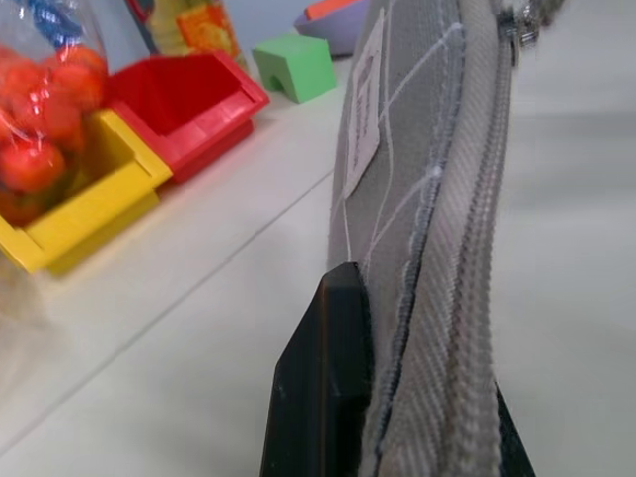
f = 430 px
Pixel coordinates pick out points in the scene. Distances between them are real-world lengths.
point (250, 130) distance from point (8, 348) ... 25.8 cm
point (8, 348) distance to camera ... 26.7 cm
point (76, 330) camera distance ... 26.2 cm
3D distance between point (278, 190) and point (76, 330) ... 16.0 cm
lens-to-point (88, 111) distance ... 33.4 cm
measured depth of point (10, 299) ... 31.2 cm
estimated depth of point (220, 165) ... 38.8 cm
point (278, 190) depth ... 32.0 cm
